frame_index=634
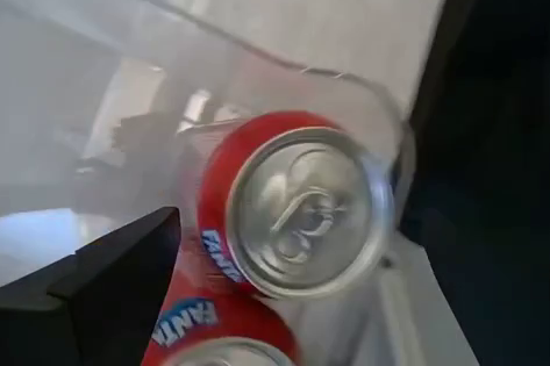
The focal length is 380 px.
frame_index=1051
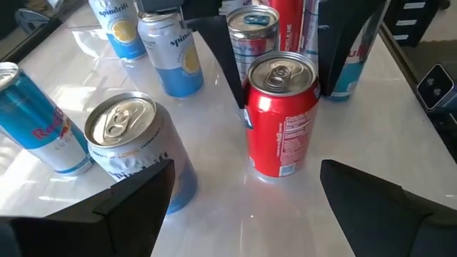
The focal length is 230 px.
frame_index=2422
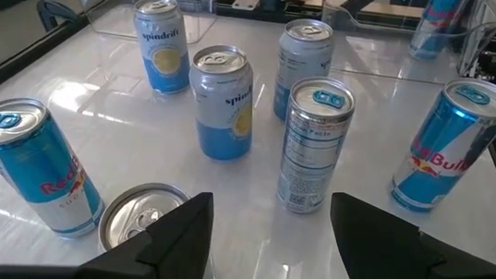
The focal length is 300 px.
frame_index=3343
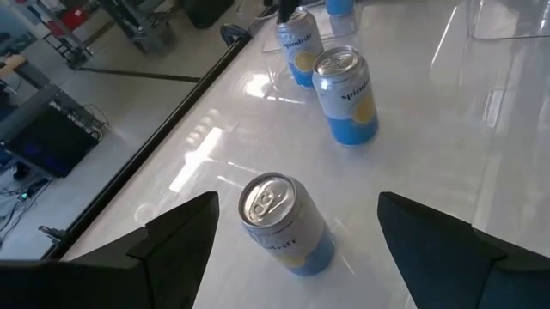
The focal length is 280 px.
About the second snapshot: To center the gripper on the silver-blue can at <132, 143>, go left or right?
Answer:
left
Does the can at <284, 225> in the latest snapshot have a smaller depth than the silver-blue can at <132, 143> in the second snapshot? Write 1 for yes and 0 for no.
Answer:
0
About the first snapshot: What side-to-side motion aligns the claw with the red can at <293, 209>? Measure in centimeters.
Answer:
0.3 cm left
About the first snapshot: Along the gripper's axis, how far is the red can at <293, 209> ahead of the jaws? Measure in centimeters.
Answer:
1.4 cm
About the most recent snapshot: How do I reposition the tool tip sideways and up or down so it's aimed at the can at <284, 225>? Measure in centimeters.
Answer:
0.5 cm left; 7.3 cm down
